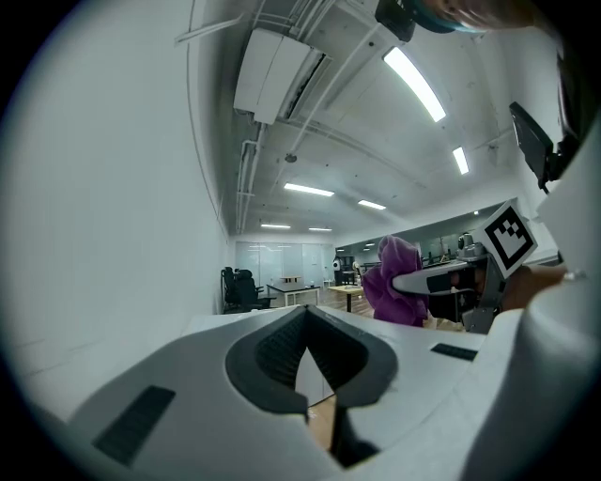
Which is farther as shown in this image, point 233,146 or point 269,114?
point 233,146

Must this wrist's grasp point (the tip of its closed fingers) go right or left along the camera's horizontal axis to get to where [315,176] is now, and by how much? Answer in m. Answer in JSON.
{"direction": "right", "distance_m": 0.355}

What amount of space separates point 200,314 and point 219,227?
2.00 m

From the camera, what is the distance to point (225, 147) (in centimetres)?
215.3

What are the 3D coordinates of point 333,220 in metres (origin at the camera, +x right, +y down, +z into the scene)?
(1.313, -0.767, 5.862)

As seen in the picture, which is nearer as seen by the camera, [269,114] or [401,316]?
[401,316]

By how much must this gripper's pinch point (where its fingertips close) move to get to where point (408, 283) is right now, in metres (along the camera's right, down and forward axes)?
(0.126, 0.003, 0.040)

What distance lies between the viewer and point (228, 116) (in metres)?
1.50

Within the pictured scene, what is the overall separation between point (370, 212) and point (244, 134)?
534.2 cm

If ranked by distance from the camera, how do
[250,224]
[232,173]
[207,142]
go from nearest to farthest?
1. [207,142]
2. [232,173]
3. [250,224]

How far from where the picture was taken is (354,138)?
7.380 feet

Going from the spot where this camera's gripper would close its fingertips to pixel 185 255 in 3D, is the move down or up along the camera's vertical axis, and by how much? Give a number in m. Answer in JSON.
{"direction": "down", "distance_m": 0.082}

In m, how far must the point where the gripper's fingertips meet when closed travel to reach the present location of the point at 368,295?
0.15

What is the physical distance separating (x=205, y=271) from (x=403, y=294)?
2064 mm

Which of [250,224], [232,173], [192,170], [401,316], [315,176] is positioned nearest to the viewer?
[401,316]

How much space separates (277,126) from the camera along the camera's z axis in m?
2.13

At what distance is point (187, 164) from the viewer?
80.5cm

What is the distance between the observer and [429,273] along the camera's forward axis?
0.426ft

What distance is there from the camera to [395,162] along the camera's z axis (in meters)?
2.76

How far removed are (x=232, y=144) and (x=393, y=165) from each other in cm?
355.3

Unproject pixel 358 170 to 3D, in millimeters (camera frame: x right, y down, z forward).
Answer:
(1446, -1773, 3351)

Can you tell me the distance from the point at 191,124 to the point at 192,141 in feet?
0.44

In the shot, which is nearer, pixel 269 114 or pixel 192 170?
pixel 192 170

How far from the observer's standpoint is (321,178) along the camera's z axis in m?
3.80

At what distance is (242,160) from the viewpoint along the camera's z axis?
1876mm

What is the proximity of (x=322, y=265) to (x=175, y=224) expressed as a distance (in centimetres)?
507.9

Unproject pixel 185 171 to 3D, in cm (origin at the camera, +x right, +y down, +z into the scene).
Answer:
(-84.9, -48.6, 79.7)
